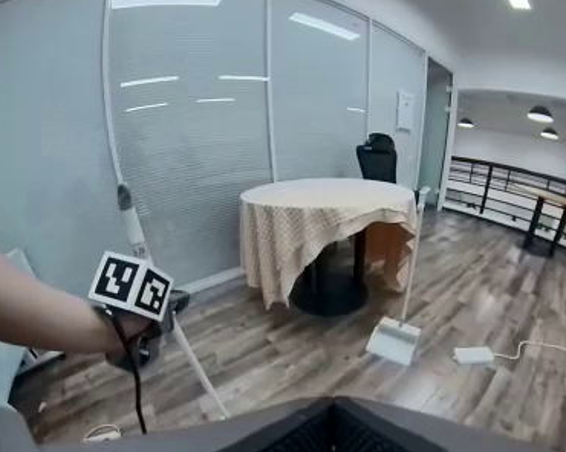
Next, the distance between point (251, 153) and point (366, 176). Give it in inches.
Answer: Approximately 40 in.
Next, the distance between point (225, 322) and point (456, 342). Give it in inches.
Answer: Approximately 56 in.
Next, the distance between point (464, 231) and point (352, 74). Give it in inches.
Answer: Approximately 93 in.
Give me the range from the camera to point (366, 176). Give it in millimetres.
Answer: I'd estimate 2044 mm.
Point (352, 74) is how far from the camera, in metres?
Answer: It's 2.04 m away.
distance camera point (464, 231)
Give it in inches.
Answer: The camera is 100 in from point (464, 231).
